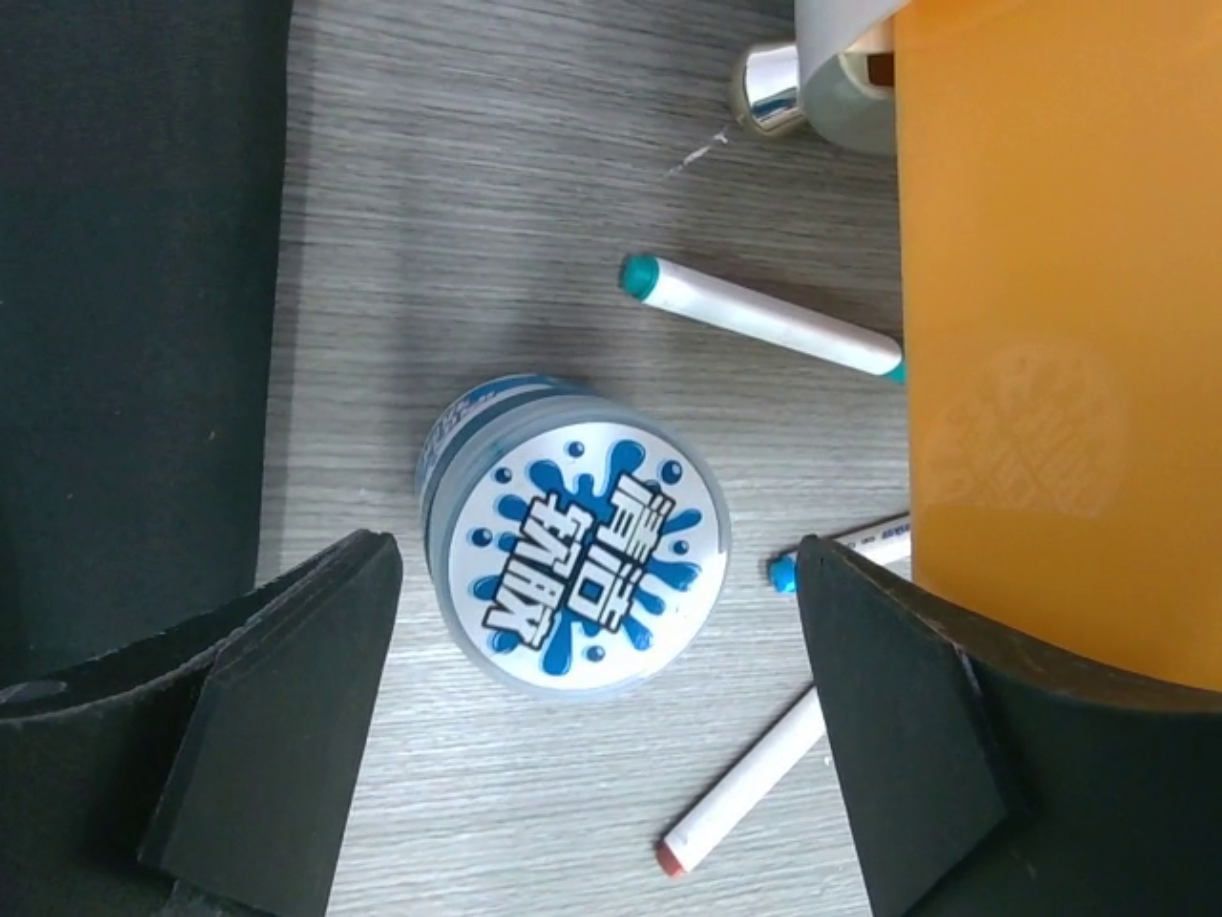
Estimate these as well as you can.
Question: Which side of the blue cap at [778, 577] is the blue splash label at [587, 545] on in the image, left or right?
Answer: left

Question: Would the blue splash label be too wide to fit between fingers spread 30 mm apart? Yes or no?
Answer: yes

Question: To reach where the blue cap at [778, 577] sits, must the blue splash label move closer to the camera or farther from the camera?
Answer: farther

